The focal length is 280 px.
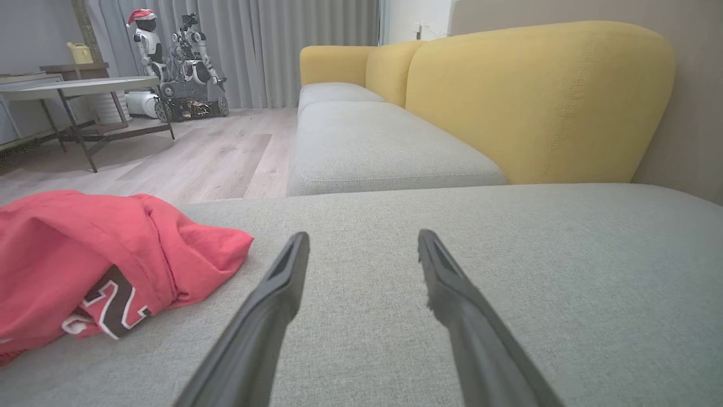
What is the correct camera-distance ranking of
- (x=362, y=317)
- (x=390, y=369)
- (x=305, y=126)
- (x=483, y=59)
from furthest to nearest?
1. (x=305, y=126)
2. (x=483, y=59)
3. (x=362, y=317)
4. (x=390, y=369)

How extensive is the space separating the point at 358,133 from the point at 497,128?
1.333 ft

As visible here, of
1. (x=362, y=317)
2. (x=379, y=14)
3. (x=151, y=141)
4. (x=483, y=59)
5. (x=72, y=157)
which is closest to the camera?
(x=362, y=317)

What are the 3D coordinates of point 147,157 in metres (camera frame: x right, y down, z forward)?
(-1.403, -0.382, 1.766)

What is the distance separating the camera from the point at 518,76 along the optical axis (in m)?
0.704

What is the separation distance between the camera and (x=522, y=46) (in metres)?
0.711

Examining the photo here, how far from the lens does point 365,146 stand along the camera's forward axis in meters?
0.754

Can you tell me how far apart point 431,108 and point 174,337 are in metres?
1.266

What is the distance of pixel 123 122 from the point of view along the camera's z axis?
2.512 m

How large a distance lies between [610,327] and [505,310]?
9.2cm

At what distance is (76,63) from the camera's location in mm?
1966

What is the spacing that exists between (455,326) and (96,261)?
0.277 metres

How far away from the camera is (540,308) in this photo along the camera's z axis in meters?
0.252

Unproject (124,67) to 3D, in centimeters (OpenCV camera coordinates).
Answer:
(-273.9, -171.0, 304.4)

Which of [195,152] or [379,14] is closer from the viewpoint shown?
[195,152]

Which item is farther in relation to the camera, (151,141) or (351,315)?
(151,141)

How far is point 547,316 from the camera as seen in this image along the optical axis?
0.245 metres

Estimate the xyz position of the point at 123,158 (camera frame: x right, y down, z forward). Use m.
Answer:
(-1.563, -0.374, 1.753)

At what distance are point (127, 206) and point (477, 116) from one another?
3.034 feet

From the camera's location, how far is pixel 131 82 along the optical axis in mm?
1536

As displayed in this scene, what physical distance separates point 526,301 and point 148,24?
3939 millimetres

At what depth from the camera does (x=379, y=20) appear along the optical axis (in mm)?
3257

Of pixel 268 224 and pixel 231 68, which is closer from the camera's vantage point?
pixel 268 224
